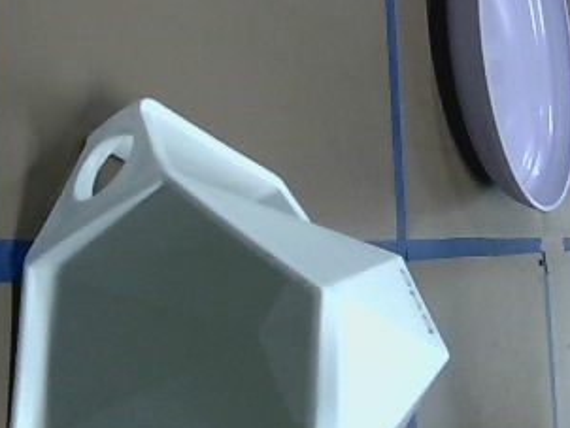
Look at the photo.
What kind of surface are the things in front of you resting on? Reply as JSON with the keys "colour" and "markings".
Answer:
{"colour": "brown", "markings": "lines of blue tape"}
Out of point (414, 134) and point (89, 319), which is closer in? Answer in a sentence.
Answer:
Point (89, 319) sits closer.
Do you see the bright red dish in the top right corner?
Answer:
That dish is purple, not red.
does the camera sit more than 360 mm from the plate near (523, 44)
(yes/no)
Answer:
Yes.
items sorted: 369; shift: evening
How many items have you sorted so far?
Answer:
I have sorted 369 items so far.
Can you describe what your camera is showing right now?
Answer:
I see a white, angular, open container with a hole in one side, and part of a shiny purple dish, on a brown surface marked with blue tape.
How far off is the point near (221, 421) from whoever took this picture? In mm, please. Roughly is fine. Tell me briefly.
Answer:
178 mm, roughly.
